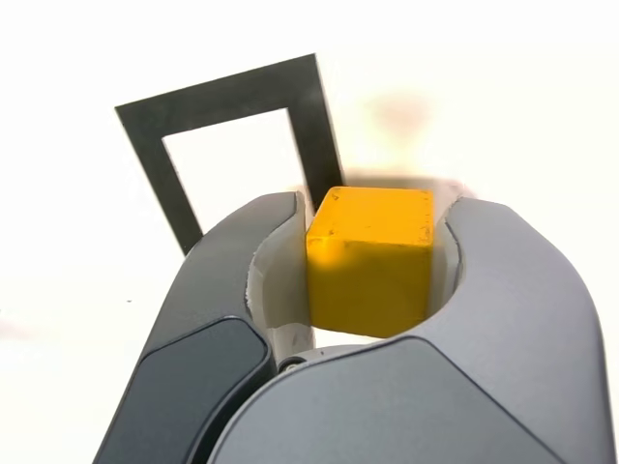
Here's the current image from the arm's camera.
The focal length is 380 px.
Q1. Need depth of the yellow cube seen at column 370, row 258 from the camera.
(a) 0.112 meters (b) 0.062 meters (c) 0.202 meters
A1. a

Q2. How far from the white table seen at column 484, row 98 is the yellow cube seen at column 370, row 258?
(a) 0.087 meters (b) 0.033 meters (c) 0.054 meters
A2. a

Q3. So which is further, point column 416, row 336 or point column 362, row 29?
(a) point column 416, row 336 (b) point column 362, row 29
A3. b

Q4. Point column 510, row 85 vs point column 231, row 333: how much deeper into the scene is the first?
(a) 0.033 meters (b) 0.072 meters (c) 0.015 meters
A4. b

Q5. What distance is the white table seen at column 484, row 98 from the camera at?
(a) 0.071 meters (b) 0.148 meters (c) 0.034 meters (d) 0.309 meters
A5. b

